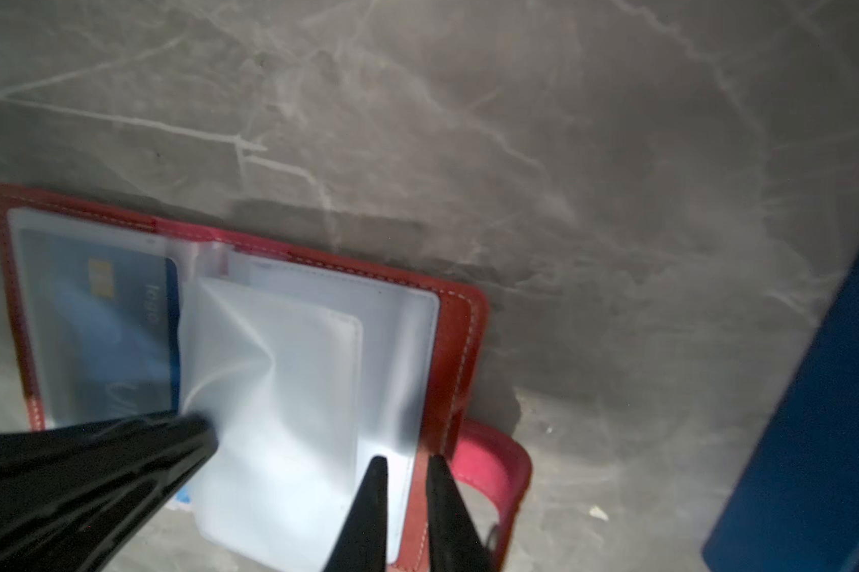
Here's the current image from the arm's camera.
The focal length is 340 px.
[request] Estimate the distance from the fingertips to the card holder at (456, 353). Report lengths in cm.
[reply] 3.6 centimeters
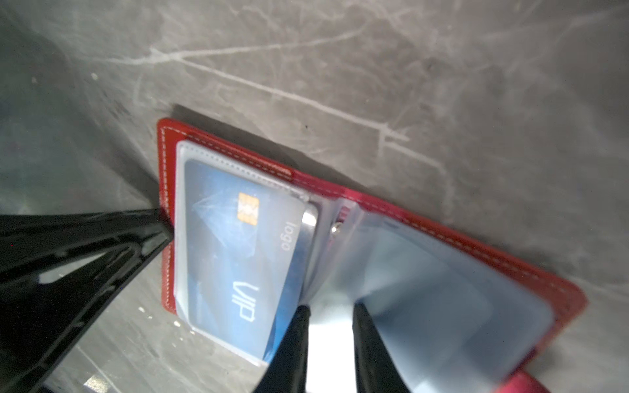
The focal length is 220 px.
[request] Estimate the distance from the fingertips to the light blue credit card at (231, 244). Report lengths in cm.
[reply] 5.0 centimeters
